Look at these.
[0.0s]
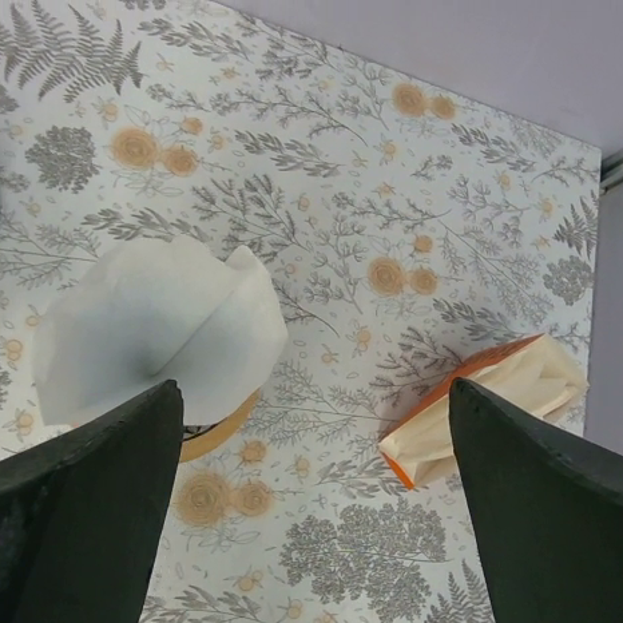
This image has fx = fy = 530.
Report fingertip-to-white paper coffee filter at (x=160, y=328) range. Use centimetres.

16.1cm.

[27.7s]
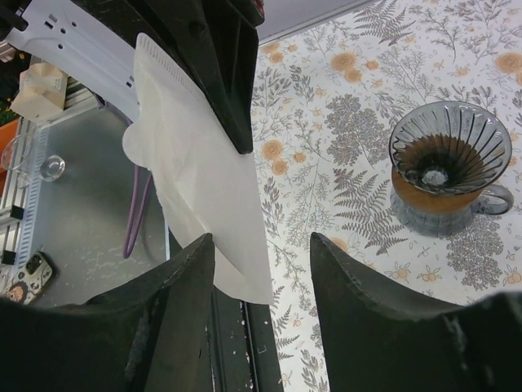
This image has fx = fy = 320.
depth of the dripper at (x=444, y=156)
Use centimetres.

37.5cm.

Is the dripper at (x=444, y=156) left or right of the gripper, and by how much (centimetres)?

Right 21.5cm.

